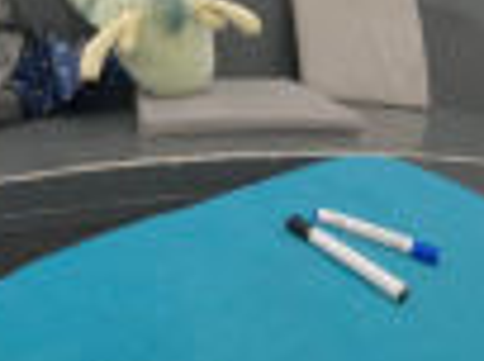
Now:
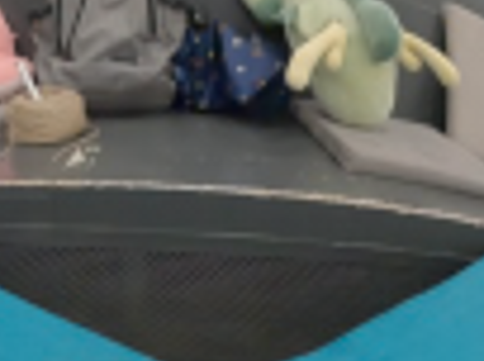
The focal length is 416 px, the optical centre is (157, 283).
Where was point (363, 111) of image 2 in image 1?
[173, 81]
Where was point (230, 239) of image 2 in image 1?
[25, 217]
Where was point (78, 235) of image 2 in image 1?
out of view
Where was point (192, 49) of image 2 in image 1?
[28, 63]
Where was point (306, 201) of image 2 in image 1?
[77, 173]
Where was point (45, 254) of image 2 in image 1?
out of view
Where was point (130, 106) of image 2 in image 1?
out of view
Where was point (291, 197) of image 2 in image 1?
[64, 172]
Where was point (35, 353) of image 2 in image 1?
out of view
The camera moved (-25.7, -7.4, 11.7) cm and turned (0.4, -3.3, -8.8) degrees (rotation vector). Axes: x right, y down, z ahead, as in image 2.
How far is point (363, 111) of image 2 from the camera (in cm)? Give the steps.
Match in image 1: (173, 81)
Lens distortion: too large to triangulate
Estimated depth: about 70.6 cm
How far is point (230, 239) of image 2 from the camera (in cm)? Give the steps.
Match in image 1: (25, 217)
Lens distortion: too large to triangulate
Estimated depth: about 55.0 cm
